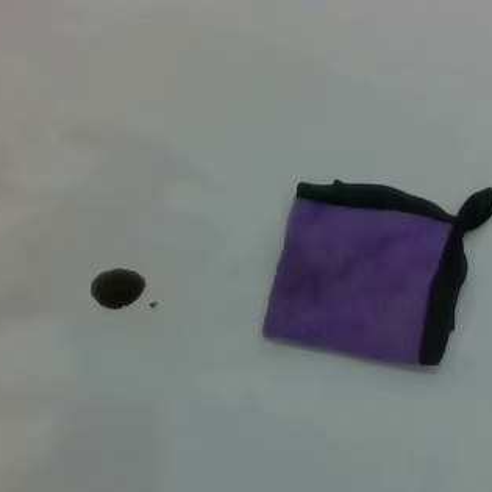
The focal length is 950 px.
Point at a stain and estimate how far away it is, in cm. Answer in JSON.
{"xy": [116, 288], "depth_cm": 59.8}
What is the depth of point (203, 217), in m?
0.626
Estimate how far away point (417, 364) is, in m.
0.555
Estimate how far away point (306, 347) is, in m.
0.567
